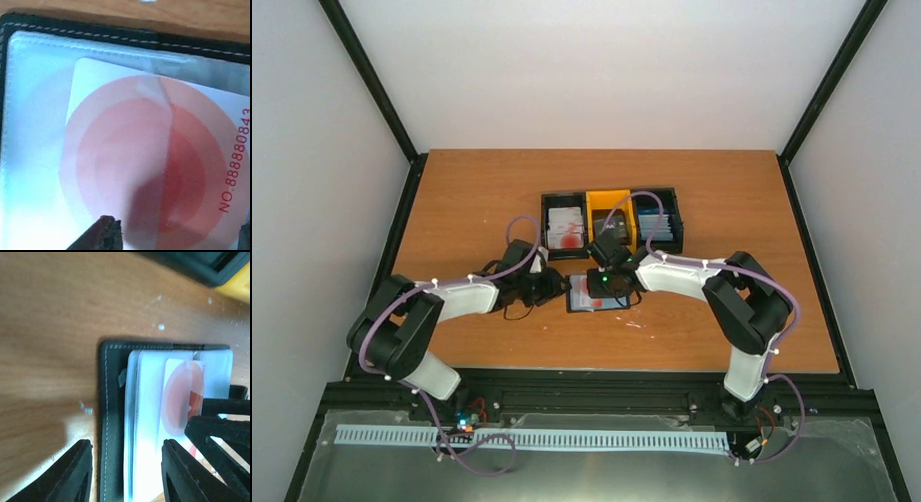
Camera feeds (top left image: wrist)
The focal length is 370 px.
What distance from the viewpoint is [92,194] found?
0.12 metres

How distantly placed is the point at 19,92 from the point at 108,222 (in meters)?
0.06

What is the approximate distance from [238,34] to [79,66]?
0.154 feet

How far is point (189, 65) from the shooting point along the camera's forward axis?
9.8cm

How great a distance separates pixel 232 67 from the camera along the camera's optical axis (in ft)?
0.31

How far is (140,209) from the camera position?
10.9 cm

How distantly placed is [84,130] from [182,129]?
1.20 inches

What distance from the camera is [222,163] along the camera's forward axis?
0.10m

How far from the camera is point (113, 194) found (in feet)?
0.37

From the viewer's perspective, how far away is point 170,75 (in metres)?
0.10

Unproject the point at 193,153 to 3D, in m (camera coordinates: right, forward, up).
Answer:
(0.019, 0.100, -0.008)

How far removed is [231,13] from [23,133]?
0.07m

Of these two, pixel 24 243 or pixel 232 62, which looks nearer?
pixel 232 62

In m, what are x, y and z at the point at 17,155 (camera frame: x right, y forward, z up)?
(-0.035, 0.127, -0.010)

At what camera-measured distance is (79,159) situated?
0.12 meters

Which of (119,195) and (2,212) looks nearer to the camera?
(119,195)

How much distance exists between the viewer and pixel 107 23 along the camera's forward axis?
11.3 centimetres

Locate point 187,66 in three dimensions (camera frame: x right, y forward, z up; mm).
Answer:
(17, 98, 16)

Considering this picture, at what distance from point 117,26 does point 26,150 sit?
0.163 feet

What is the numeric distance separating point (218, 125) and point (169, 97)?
1.5 centimetres

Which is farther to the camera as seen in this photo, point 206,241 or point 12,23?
point 12,23
